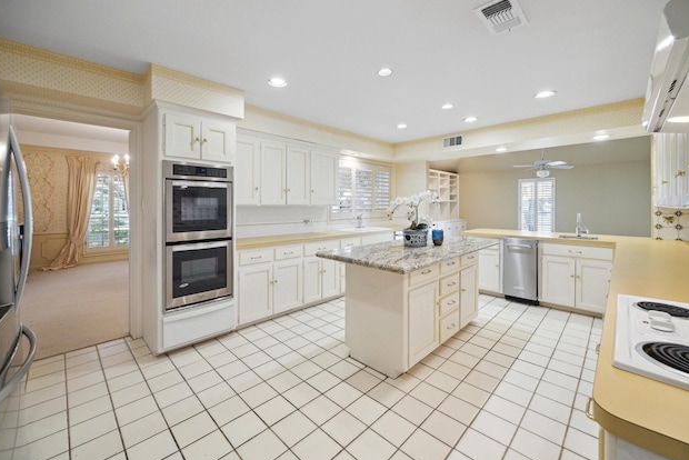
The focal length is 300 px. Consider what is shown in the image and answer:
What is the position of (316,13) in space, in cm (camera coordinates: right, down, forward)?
(-18, -135, 189)

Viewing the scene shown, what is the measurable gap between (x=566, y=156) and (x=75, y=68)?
784cm

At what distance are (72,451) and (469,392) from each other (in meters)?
2.48

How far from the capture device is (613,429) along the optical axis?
0.65 meters

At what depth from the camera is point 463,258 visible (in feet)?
10.1

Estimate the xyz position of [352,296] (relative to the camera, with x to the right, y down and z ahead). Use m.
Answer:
(0.07, 0.58, 2.67)

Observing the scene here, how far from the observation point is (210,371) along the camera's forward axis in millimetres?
2520

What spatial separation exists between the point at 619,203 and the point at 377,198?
198 inches

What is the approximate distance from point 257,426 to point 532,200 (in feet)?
25.2

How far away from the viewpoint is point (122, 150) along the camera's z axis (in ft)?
22.7

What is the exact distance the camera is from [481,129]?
4.37 metres

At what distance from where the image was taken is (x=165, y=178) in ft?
8.72

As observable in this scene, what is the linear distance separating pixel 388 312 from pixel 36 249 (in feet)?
25.5

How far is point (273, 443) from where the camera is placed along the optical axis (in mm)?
1755

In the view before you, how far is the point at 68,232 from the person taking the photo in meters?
6.59

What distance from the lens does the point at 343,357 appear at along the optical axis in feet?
8.99

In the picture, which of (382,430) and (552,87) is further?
(552,87)

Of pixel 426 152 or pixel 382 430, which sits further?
pixel 426 152

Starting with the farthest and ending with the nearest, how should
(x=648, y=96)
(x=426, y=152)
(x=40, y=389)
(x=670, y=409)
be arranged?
(x=426, y=152) → (x=40, y=389) → (x=648, y=96) → (x=670, y=409)

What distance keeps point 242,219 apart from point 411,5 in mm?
3069

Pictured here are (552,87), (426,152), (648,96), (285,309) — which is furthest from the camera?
(426,152)

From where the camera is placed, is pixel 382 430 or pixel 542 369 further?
pixel 542 369

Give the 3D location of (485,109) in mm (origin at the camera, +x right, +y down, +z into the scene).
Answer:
(1673, -1437, 3605)
